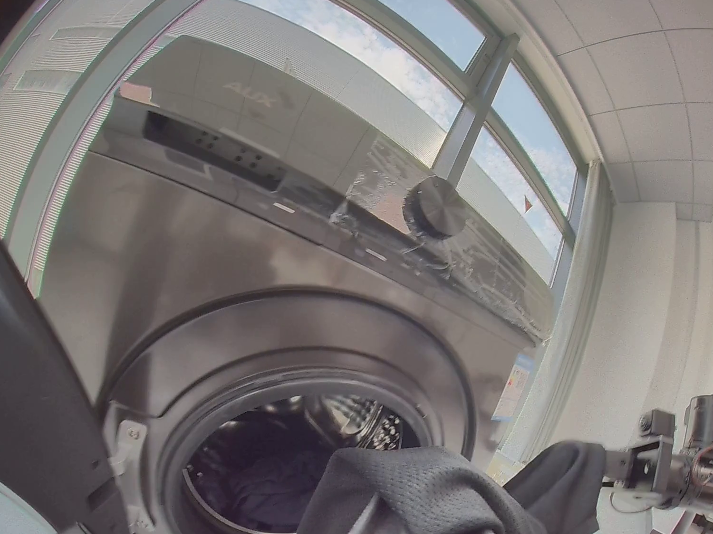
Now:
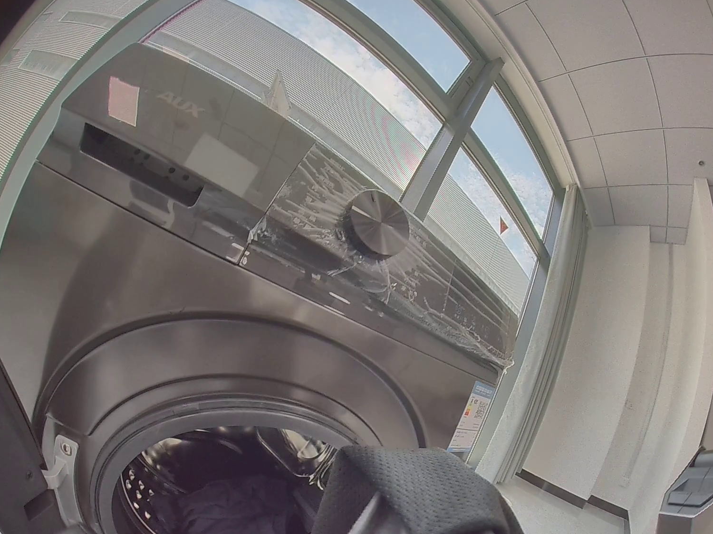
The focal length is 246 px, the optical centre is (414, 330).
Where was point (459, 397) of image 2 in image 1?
[504, 367]
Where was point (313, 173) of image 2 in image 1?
[382, 160]
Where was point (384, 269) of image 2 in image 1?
[445, 248]
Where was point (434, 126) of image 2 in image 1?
[450, 104]
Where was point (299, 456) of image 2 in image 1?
[342, 432]
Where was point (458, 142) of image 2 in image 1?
[480, 121]
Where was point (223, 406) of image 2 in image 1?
[304, 376]
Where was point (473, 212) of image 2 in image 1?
[497, 190]
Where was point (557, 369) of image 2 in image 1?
[583, 348]
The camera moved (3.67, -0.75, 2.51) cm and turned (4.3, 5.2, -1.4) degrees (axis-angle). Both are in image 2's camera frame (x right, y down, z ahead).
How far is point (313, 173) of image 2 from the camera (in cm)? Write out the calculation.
Same point in image 1: (382, 160)
Lens distortion: too large to triangulate
Depth by eye ≈ 16.3 cm
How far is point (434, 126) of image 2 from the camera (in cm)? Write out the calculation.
Same point in image 1: (450, 104)
Lens distortion: too large to triangulate
Depth by eye ≈ 114.6 cm
